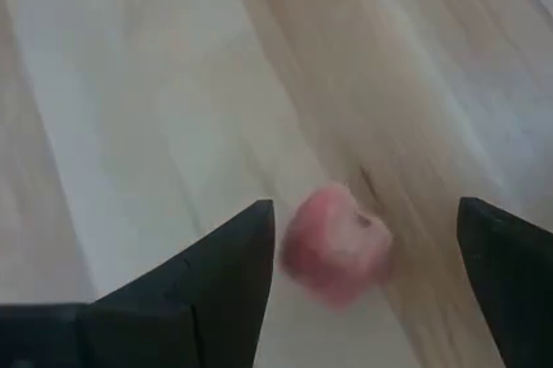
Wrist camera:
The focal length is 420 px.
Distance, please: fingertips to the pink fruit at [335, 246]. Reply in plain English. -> Right now, the pink fruit at [335, 246] is 12 mm from the gripper tips.
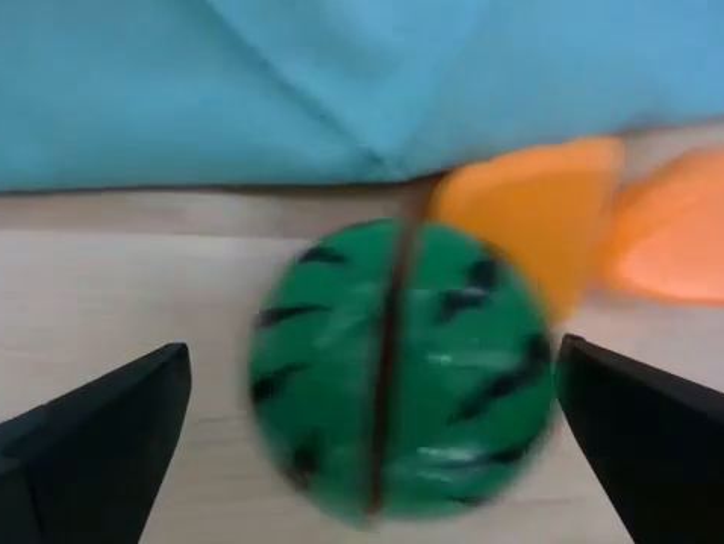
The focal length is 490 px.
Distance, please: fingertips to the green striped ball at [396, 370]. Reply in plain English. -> Right now, the green striped ball at [396, 370] is 23 mm from the gripper tips.
